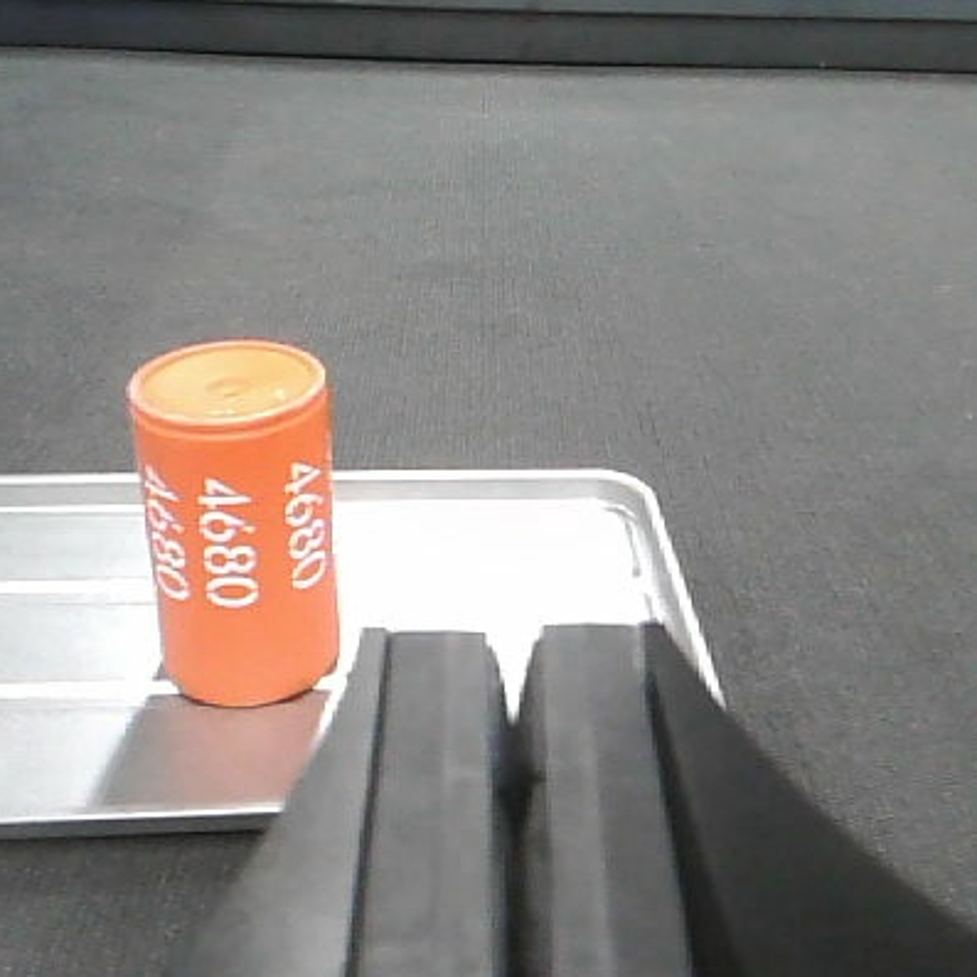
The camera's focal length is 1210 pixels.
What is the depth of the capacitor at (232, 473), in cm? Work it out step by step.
Actual span ~ 9.1 cm
Edge pixels: (227, 340), (243, 706)
Span in the image = sqrt((243 - 227)**2 + (706 - 340)**2) = 366 px
Depth = focal length * actual span / span in the image = 1210 * 9.1 / 366 = 30.1 cm
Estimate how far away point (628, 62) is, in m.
0.97
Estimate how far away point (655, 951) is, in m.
0.07
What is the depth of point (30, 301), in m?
0.53
